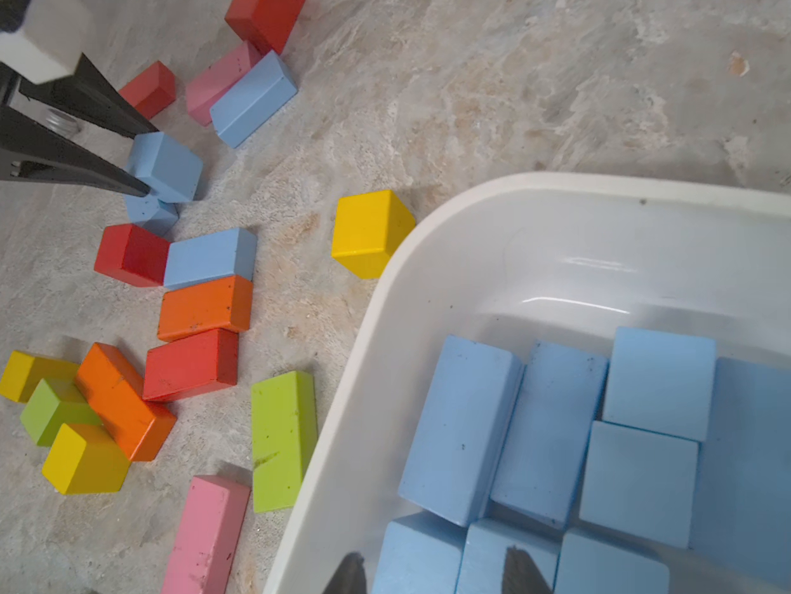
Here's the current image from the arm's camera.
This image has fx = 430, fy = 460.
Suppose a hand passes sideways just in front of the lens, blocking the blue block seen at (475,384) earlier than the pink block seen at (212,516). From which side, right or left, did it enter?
right
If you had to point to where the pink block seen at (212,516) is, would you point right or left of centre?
left
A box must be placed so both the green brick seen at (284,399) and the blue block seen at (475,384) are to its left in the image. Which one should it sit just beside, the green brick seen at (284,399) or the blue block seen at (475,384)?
the blue block
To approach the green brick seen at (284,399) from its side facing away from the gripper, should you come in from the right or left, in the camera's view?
left
